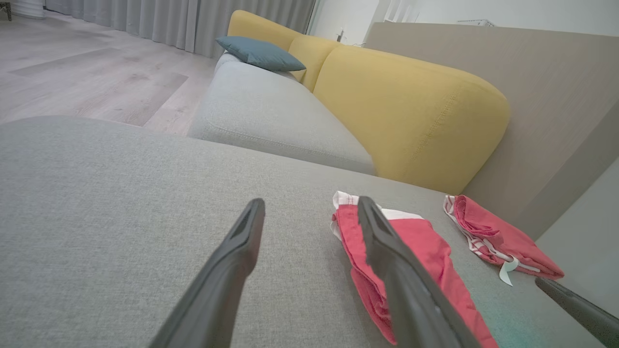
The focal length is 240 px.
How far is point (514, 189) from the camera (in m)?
0.72
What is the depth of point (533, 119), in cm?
69.6
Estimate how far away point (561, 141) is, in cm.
62.3
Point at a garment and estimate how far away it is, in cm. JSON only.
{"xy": [428, 245], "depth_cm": 27.5}
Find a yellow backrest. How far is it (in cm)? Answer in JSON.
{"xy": [424, 114], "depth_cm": 68.8}
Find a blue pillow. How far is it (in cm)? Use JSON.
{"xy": [257, 52], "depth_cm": 152.1}
